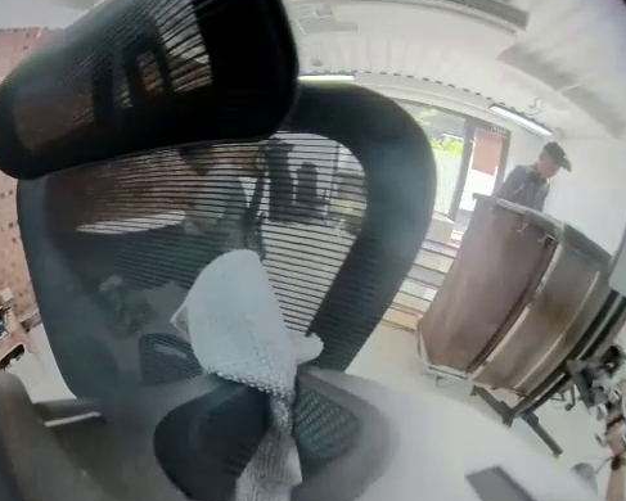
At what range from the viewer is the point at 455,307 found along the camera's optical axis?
833mm

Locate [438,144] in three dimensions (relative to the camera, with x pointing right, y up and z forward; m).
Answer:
(2.254, 1.874, 3.033)

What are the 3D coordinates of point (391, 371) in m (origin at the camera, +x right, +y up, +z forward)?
(0.510, -0.734, 1.053)

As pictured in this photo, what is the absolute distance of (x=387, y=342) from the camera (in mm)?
1251

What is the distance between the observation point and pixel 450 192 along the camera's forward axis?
316.9 cm

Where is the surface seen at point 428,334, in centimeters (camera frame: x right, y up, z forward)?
(66.2, -45.2, 97.4)

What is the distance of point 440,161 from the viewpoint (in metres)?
3.11

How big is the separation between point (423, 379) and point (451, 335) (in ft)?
1.37

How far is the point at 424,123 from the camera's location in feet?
9.87

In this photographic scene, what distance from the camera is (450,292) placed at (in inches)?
35.79

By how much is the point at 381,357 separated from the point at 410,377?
22.3 centimetres

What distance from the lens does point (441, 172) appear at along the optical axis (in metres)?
3.15

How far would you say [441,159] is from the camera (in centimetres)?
309.6

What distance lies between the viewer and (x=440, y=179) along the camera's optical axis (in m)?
3.19
